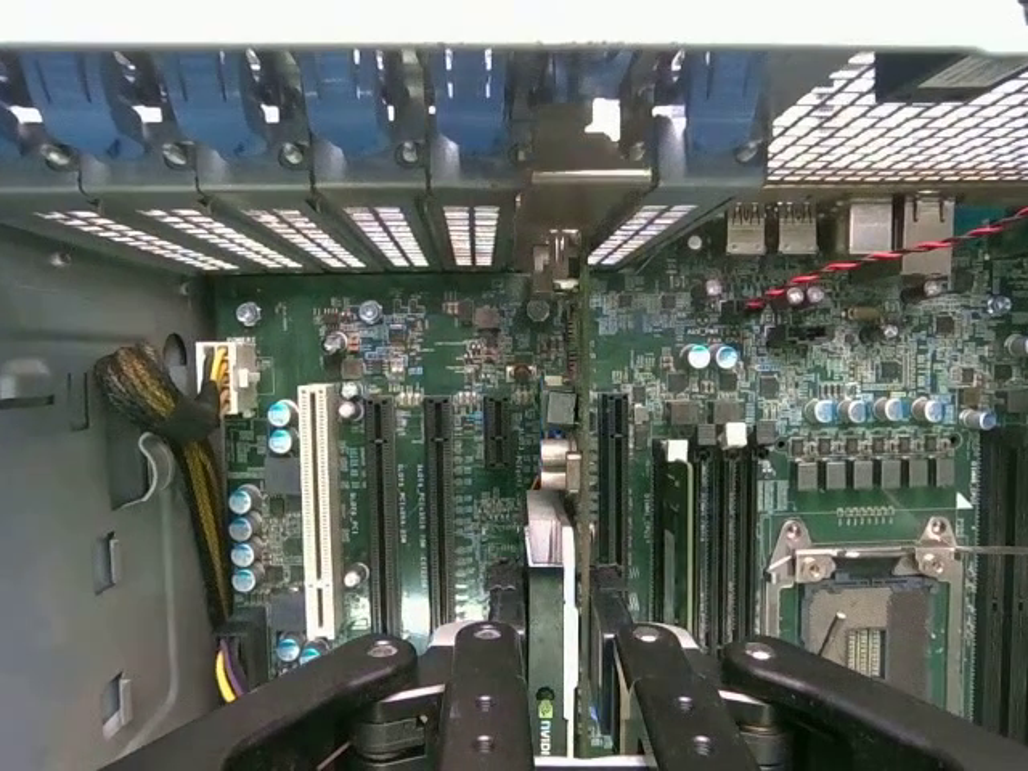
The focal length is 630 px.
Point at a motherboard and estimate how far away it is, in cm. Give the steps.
Pixel: (773, 465)
Opposite edges: (225, 455), (1009, 469)
Apparent span = √((1009 − 225)² + (469 − 455)²) = 784 px
Real span ≈ 28.5 cm
Distance = focal length × real span / apparent span = 630 × 28.5 / 784 = 22.9 cm
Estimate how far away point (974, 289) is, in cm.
23.2
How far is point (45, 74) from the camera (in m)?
0.093
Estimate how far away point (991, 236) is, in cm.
22.9
